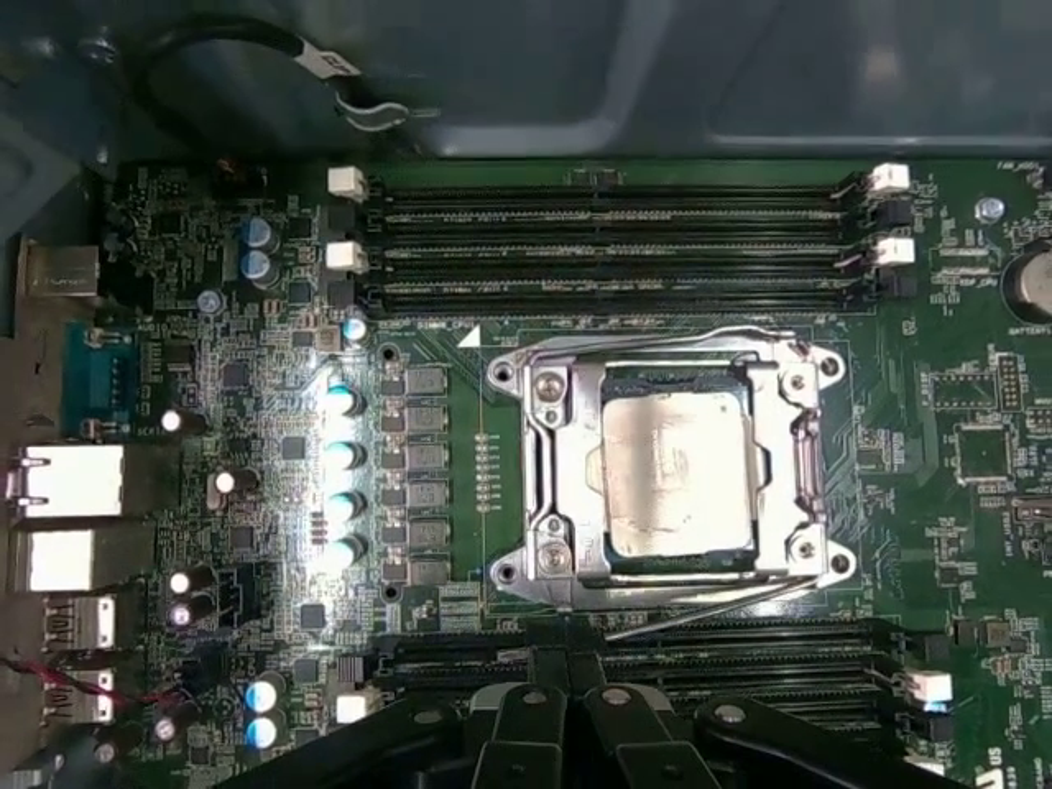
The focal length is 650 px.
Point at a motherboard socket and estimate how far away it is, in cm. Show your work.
Position in the image: (543, 495)
Edges: (525, 477), (819, 464)
Apparent span = √((819 - 525)² + (477 - 464)²) = 294 px
Real span ≈ 8.3 cm
Depth = focal length × real span / apparent span = 650 × 8.3 / 294 = 18.4 cm
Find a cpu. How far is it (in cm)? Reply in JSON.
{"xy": [678, 477], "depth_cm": 17.8}
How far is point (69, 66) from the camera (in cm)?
13.3
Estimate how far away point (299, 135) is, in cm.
17.8
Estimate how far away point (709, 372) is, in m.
0.185
